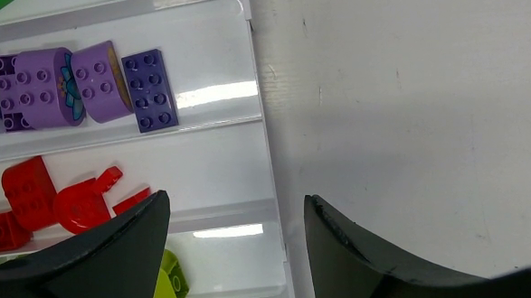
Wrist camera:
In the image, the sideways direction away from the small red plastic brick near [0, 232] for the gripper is right.
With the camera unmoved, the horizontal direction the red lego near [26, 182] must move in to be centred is right.
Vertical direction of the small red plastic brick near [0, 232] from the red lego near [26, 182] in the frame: down
